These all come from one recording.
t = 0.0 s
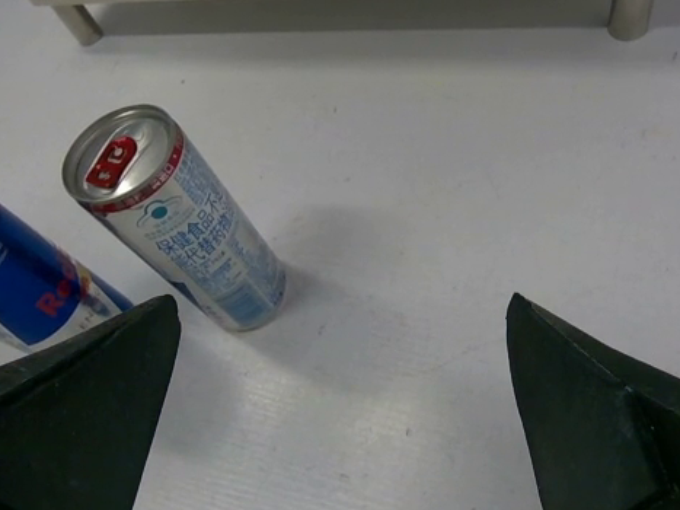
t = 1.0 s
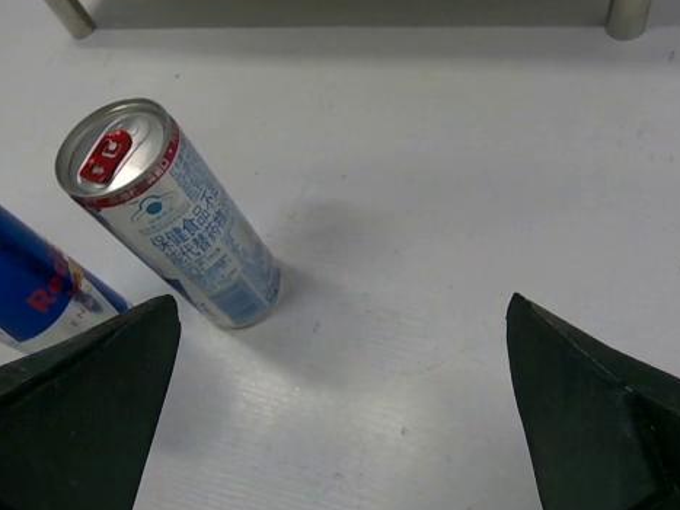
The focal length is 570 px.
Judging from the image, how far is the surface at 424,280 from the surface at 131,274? Close to 18.8 centimeters.
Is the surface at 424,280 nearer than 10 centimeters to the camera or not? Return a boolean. false
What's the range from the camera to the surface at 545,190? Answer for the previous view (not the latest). 32.7 centimeters or so.
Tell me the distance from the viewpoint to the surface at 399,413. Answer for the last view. Looks like 28.5 centimeters.
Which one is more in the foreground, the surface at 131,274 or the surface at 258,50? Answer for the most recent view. The surface at 131,274.
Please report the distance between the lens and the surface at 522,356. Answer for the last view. Roughly 13.3 centimeters.
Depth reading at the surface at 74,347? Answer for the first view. 10.8 centimeters from the camera.
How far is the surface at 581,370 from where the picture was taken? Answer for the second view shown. Estimated at 9.6 centimeters.
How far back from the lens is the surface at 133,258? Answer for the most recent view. Roughly 37.9 centimeters from the viewpoint.
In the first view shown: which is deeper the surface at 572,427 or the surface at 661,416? The surface at 572,427 lies farther out.
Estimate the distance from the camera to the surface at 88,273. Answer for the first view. Roughly 30.7 centimeters.
